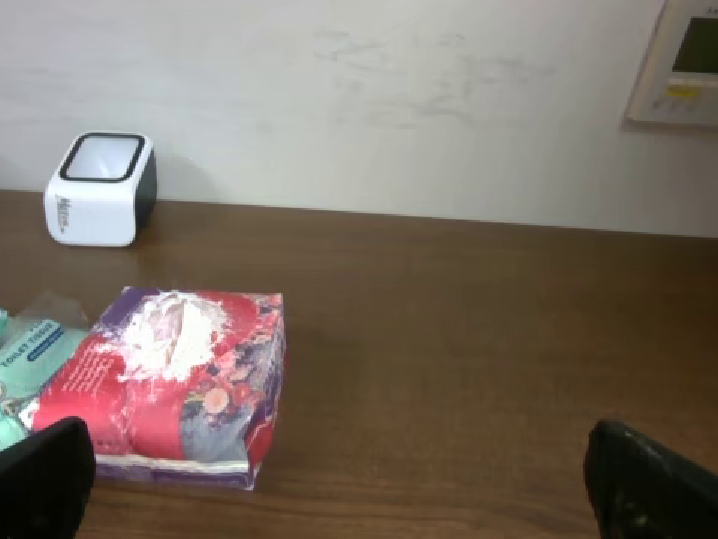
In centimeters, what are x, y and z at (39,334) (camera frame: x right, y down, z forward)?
(-20.2, 4.1, 29.4)

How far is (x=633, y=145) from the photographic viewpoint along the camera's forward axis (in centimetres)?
59.2

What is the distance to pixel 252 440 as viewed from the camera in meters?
0.256

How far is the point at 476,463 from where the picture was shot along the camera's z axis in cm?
30.6

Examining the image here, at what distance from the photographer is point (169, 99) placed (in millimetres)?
557

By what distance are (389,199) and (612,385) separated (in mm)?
340

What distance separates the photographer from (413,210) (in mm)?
635

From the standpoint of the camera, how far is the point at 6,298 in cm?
40.3

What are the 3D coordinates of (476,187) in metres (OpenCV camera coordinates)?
(0.147, -0.103, 0.620)

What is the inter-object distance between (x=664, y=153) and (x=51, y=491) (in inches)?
27.06

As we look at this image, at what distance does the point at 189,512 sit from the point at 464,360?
23.1 centimetres

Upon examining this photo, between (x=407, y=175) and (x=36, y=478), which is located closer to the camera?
(x=36, y=478)

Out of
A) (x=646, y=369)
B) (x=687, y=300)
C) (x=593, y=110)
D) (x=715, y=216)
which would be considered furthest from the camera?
(x=715, y=216)

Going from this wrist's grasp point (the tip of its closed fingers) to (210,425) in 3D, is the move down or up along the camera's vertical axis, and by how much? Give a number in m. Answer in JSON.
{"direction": "down", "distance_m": 0.046}

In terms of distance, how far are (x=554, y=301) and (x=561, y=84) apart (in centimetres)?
25.0

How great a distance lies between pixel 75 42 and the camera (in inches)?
20.62

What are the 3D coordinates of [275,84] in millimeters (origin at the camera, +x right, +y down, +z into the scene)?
(-96, -213, 553)

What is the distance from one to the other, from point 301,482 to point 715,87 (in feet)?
1.886

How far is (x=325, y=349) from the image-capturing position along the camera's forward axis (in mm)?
387

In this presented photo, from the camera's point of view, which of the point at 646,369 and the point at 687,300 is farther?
the point at 687,300

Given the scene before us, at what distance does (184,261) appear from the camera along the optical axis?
1.599 feet

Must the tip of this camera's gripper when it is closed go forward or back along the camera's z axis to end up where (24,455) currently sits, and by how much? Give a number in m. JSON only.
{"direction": "back", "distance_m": 0.021}

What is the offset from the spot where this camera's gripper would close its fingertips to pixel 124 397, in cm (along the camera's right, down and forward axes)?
(-11.7, 3.3, 15.2)

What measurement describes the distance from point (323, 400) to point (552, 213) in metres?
0.438

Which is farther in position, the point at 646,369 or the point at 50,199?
the point at 50,199

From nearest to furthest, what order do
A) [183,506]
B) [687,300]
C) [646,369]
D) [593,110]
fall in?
[183,506] → [646,369] → [687,300] → [593,110]

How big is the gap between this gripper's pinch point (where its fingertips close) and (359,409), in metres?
0.248
